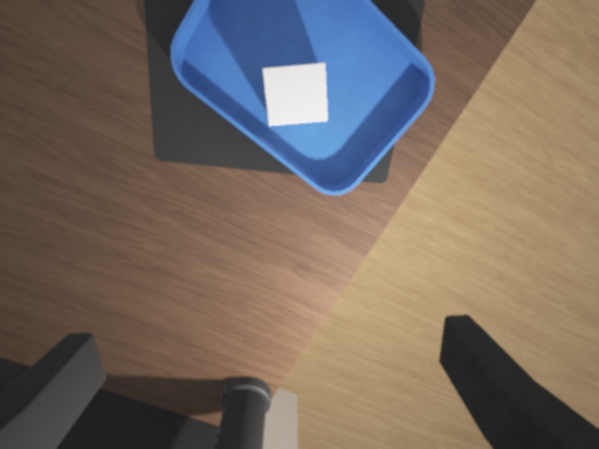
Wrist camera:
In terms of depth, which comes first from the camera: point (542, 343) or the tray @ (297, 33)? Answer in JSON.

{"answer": "tray @ (297, 33)"}

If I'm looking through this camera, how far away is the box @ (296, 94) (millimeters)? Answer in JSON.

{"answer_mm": 319}

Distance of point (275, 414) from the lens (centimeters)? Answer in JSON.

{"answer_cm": 168.1}

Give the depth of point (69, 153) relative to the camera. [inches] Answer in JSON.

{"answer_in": 15.9}

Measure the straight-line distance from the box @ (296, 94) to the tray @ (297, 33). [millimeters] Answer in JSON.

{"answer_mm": 92}

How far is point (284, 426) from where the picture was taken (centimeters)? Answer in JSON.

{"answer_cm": 164.8}

